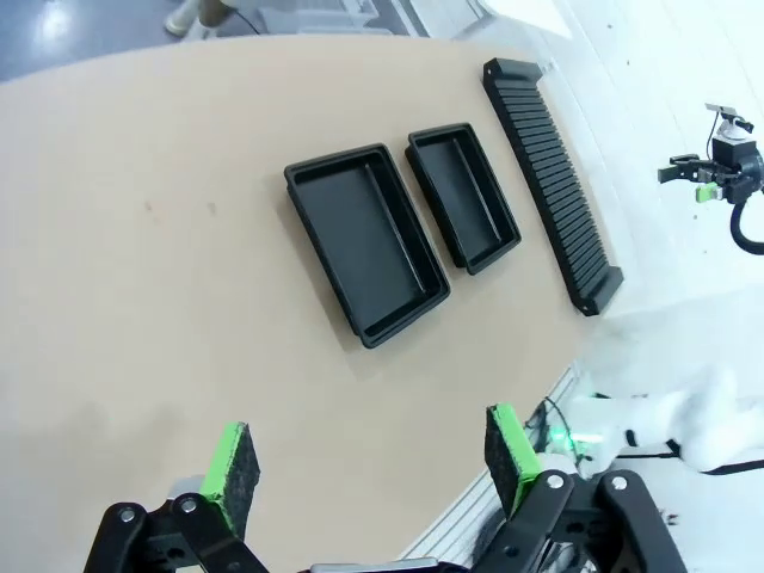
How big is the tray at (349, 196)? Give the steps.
Real span: about 18.8 cm
Opposite edges: (331, 155), (408, 323)
Span in the image = sqrt((408 - 331)^2 + (323 - 155)^2) = 185 px
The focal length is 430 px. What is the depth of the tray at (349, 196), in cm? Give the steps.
Distance from the camera = focal length * real span / span in the image = 430 * 18.8 / 185 = 43.7 cm
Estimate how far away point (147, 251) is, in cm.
31.9
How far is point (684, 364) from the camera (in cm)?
164.8
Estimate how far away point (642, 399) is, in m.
0.793
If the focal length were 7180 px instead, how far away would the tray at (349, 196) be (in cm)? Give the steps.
Distance from the camera = focal length * real span / span in the image = 7180 * 18.8 / 185 = 729.6 cm
